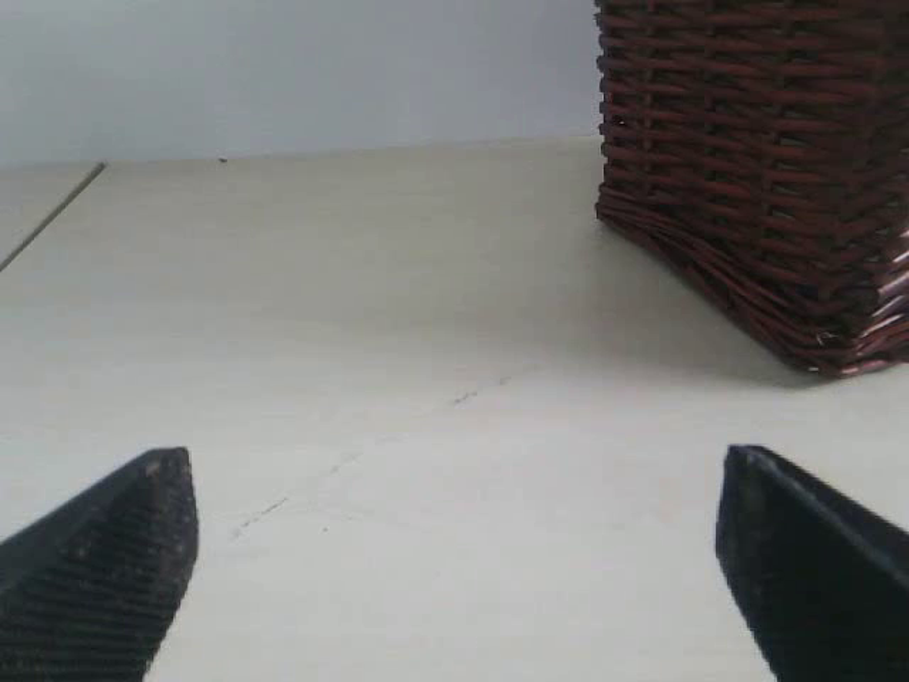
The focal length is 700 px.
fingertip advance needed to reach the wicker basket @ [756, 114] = 28.9 cm
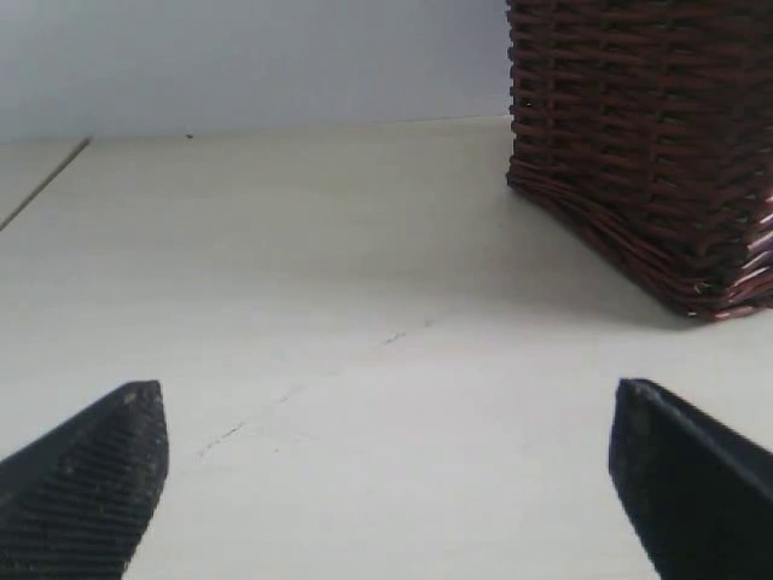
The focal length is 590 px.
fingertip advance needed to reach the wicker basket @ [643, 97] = 29.7 cm
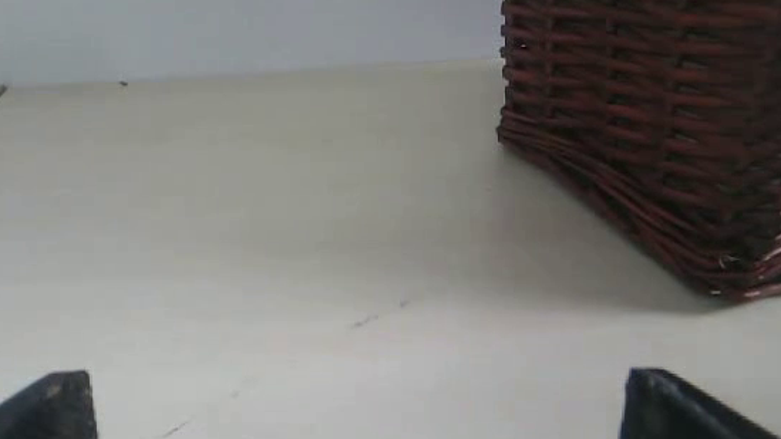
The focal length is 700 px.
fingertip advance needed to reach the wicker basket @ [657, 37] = 29.6 cm
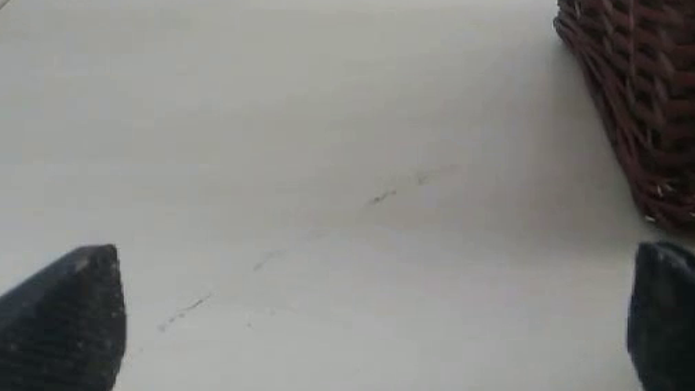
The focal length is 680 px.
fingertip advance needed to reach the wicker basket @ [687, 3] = 19.2 cm
